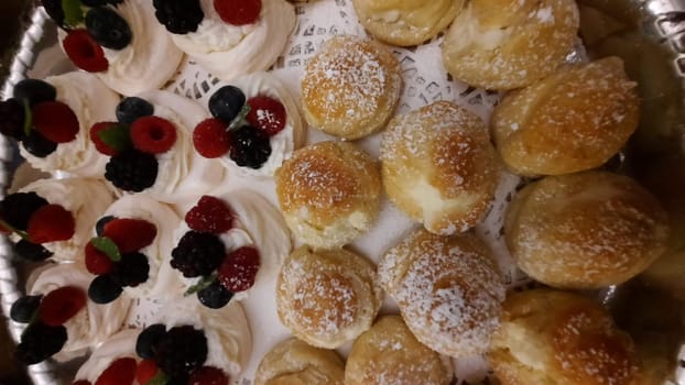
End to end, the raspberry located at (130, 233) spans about 23 millimetres.
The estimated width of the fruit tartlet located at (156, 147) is 50 millimetres.
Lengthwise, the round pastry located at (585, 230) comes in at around 58 millimetres.
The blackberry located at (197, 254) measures 21 millimetres across.
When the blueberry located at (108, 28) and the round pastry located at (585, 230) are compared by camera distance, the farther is the blueberry.
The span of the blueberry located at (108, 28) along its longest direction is 22 millimetres.
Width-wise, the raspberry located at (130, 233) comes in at 14 millimetres.
